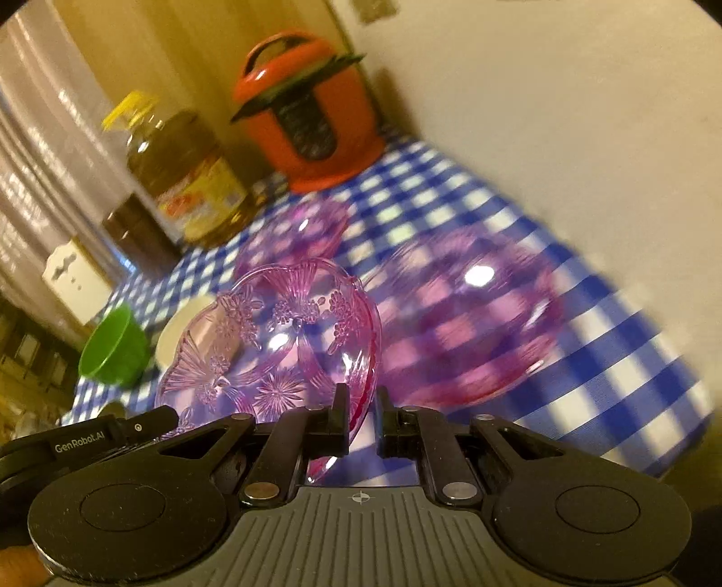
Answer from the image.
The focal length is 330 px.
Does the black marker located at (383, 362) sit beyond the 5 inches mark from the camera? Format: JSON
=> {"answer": null}
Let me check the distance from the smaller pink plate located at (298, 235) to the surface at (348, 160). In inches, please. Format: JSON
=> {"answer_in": 6.5}
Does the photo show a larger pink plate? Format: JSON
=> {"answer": true}
